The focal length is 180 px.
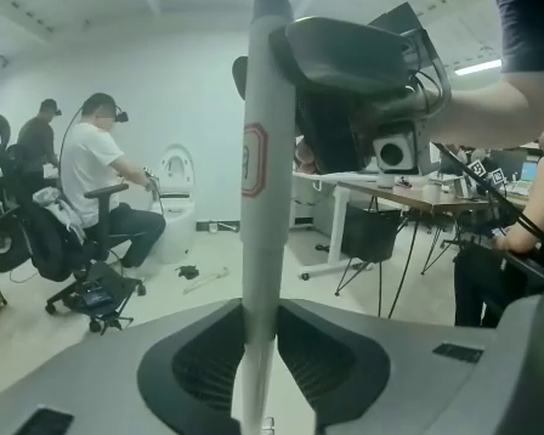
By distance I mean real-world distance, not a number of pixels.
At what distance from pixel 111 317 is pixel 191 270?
0.770 meters

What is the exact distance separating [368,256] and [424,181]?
89.6 cm

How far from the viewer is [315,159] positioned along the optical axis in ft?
0.440

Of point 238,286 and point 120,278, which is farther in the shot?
point 238,286

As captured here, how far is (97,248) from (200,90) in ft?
5.947

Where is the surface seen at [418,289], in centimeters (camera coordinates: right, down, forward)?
(109.9, 55.6, 115.6)

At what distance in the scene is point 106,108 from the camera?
2.298 feet

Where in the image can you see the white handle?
(259, 201)

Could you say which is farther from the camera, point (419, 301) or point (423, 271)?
point (423, 271)

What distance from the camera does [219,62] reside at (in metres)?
1.580

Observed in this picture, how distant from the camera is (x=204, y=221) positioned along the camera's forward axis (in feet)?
6.803

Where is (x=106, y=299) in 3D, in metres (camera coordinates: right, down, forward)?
(-0.647, 0.342, 0.539)

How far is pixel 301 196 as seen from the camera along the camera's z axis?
2120mm

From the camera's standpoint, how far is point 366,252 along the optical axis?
1.467 metres

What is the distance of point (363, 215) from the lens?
143.7cm

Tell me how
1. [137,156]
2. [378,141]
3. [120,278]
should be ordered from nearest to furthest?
[378,141], [120,278], [137,156]

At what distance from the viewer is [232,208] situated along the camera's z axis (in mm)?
2120

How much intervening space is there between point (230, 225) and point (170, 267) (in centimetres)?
92.5
